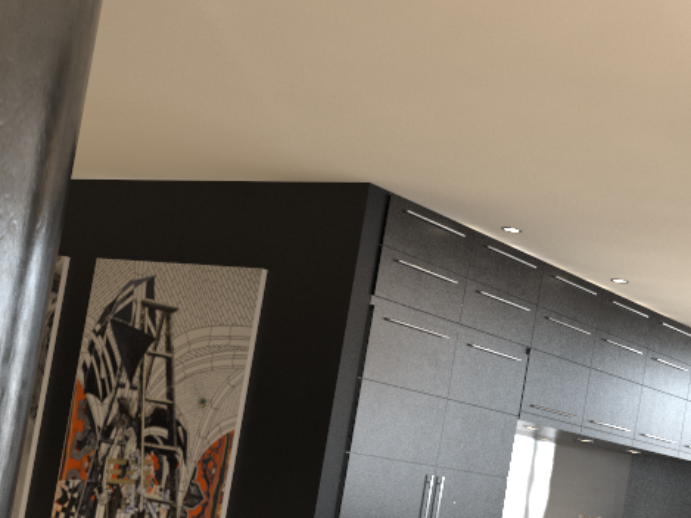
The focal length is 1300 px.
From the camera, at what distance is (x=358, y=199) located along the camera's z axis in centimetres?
592

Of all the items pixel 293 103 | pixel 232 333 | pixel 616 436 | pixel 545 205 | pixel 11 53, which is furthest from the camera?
pixel 616 436

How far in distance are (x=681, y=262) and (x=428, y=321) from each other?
1333 millimetres

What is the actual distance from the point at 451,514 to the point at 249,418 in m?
1.21

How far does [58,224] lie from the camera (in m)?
1.31

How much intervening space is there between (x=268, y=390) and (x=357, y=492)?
0.62 metres

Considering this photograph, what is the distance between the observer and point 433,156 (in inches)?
206

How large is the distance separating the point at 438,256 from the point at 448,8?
283 centimetres

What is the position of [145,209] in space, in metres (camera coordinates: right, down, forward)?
(-1.01, -0.24, 6.77)

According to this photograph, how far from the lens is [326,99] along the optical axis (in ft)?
15.3

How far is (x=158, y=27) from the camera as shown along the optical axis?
4.21m

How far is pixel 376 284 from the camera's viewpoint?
19.5 feet

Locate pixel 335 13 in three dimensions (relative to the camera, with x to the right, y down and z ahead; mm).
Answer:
(-25, -683, 3773)

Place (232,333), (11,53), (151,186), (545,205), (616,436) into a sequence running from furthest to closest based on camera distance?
(616,436) → (151,186) → (232,333) → (545,205) → (11,53)

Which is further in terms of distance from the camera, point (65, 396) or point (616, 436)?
point (616, 436)

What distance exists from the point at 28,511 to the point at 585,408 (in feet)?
10.4

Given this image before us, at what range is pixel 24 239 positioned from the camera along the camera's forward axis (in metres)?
1.22

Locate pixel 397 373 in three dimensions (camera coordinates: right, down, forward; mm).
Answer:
(241, 535, 6081)

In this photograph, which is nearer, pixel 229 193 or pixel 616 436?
pixel 229 193

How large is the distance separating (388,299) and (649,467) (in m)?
4.25

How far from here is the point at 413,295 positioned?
6.16 metres

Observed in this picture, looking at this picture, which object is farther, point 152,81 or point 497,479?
point 497,479

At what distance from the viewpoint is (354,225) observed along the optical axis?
5900mm
